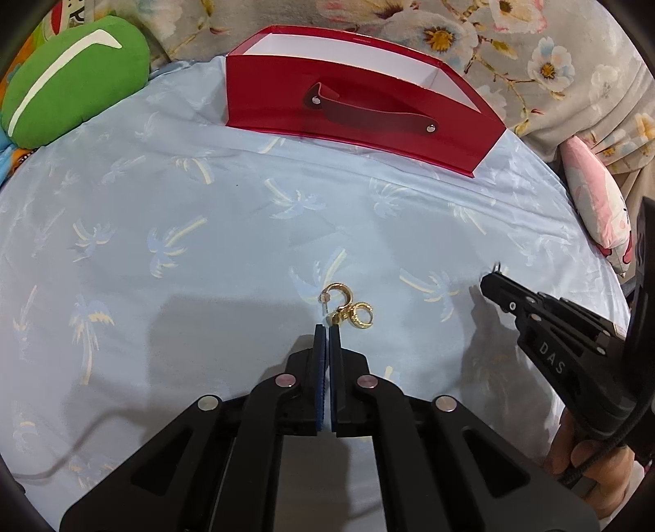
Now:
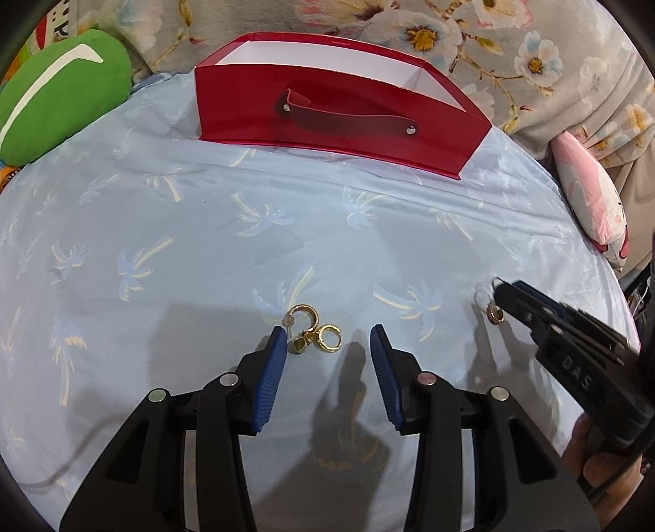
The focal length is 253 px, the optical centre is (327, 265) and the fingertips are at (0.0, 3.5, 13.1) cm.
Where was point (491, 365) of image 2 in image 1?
[503, 349]
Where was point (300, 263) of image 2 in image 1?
[333, 246]
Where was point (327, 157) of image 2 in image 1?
[352, 149]
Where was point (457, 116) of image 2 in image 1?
[473, 117]
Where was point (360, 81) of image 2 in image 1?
[383, 79]
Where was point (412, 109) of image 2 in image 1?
[431, 108]
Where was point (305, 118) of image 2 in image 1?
[332, 111]
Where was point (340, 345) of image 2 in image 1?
[372, 322]
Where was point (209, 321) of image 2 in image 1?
[247, 298]
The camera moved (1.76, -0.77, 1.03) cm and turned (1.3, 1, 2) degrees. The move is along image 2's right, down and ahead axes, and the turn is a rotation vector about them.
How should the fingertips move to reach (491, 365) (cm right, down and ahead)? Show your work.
Match in image 1: (503, 349)
Lens distortion: too large to triangulate
Estimated depth ~ 14.0 cm
Right of the camera ~ 11.5 cm
Down from the camera ~ 7.0 cm
Offset = (right, down, depth) - fingertips = (11.5, 7.0, 14.0) - (0.0, 3.5, 13.1) = (11.5, 3.5, 0.9) cm
Between the fingers? no
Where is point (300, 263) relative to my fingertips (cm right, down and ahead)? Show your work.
Match in image 1: (333, 246)
Lens distortion: small
Without the rotation = (333, 246) rotated by (-1.3, -1, -2) degrees = (328, 252)
Parallax in x = 328 - 300 = 28 px
Pixels from centre = 328 - 327 = 1 px
Depth = (focal length * move right - pixels from centre * move ahead) / parallax = (253 * 1.76 - 1 * 1.03) / 28 = (445.28 - 1.03) / 28 = 444.25 / 28 = 15.9 cm
Right of the camera = (x - centre x) * depth / focal length = (300 - 327) * 15.9 / 253 = -1.7 cm
Down from the camera = (y - centre y) * depth / focal length = (263 - 265) * 15.9 / 253 = -0.1 cm
Offset = (right, down, depth) - fingertips = (-1.7, -0.1, 15.9) - (0.0, 3.5, 13.1) = (-1.7, -3.6, 2.8) cm
Between the fingers? no
